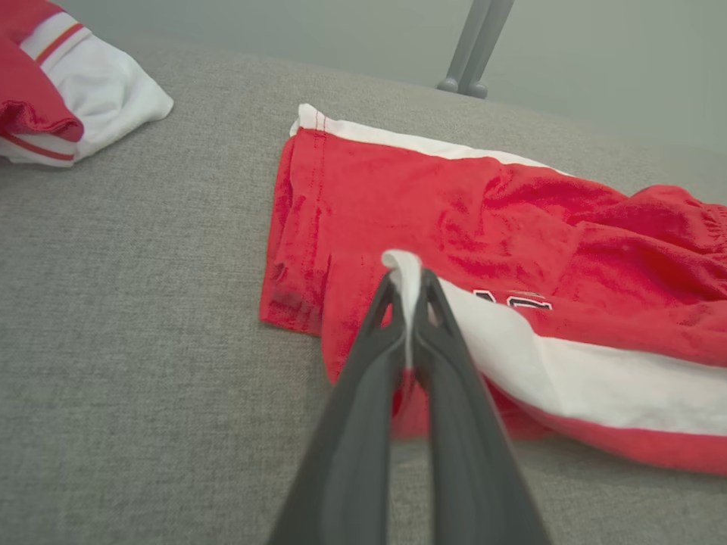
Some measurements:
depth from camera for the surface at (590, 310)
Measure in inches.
The surface at (590, 310) sits about 6.1 in away.
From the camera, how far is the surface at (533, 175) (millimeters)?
It's about 220 mm away.
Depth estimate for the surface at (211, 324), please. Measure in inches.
It's roughly 5.9 in from the lens.
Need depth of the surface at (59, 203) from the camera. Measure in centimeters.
Around 16.9 cm.
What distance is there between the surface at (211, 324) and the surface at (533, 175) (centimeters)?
Just about 19.6 cm.
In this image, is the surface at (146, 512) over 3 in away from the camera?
Yes.
